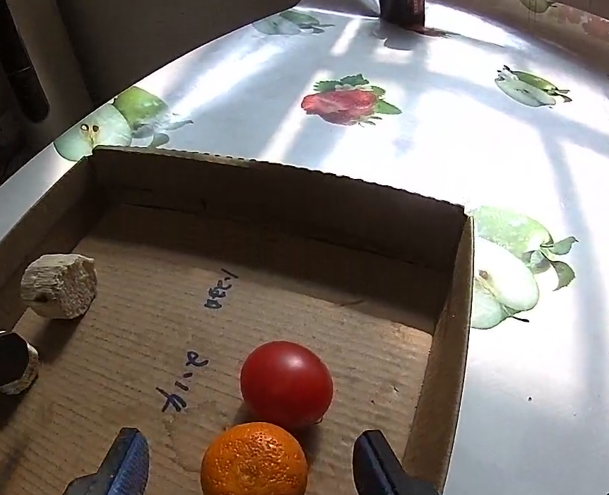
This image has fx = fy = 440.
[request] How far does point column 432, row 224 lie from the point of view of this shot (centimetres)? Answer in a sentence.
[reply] In this image, the depth of point column 432, row 224 is roughly 18.0 centimetres.
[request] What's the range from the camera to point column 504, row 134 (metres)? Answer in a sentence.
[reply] Point column 504, row 134 has a depth from the camera of 0.288 metres.
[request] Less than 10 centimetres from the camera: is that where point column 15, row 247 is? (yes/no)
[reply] No
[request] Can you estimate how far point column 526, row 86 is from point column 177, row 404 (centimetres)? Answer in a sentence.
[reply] The 3D distance between point column 177, row 404 and point column 526, row 86 comes to 39.8 centimetres.
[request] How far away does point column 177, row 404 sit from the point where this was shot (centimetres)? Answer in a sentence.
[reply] In camera coordinates, point column 177, row 404 has a depth of 15.0 centimetres.
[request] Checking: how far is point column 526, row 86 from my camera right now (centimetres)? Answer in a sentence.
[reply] Along the camera's viewing axis, point column 526, row 86 is 35.7 centimetres out.
